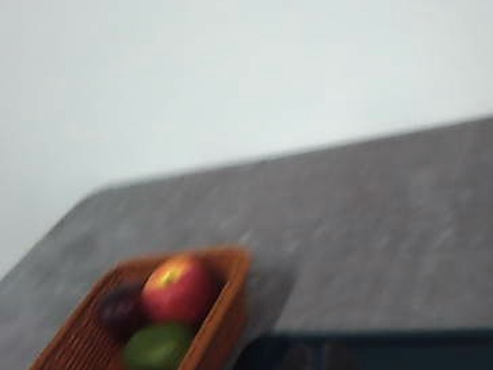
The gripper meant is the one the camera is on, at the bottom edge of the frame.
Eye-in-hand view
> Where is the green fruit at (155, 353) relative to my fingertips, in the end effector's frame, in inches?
left 5.5, then down 9.1, then forward 13.8
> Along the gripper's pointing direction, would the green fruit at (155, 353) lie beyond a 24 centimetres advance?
yep
